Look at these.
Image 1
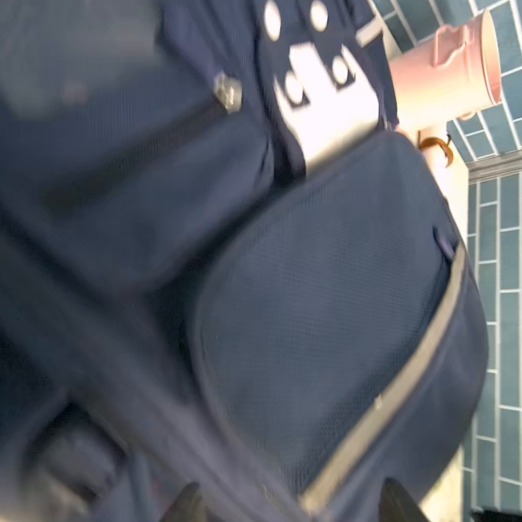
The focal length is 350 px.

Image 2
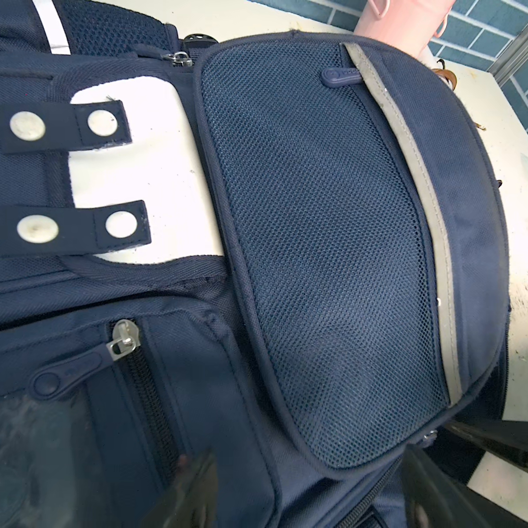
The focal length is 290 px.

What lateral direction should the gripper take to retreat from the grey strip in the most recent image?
left
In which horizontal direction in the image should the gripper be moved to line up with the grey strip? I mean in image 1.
right
